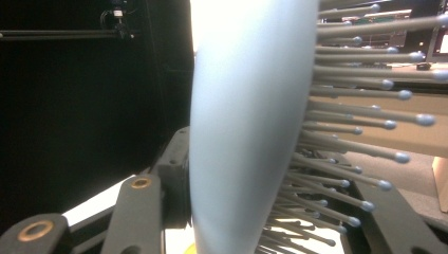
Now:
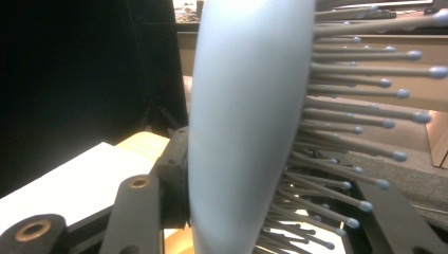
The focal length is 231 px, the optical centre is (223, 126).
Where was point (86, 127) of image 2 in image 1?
[108, 159]
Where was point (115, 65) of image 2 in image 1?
[139, 104]
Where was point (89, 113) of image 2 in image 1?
[112, 146]
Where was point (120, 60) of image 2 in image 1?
[144, 100]
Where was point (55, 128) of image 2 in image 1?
[83, 159]
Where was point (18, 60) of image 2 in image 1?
[63, 100]
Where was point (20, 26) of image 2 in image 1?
[69, 74]
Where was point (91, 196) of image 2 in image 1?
hidden
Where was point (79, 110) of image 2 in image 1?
[105, 143]
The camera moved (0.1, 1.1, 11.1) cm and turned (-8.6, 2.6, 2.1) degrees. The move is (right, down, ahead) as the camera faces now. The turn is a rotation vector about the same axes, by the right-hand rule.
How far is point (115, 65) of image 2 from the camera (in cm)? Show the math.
Match in image 1: (139, 104)
Lens distortion: small
Corrected for the turn = (139, 104) rotated by (8.6, -2.6, -2.1) degrees = (123, 71)
Parallax in x = 123 − 115 = 8 px, too small to triangulate
Depth by eye ≈ 127.0 cm
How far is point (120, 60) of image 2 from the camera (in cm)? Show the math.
Match in image 1: (144, 100)
Lens distortion: small
Corrected for the turn = (144, 100) rotated by (8.6, -2.6, -2.1) degrees = (128, 67)
Parallax in x = 128 − 120 = 8 px, too small to triangulate
Depth by eye ≈ 128.6 cm
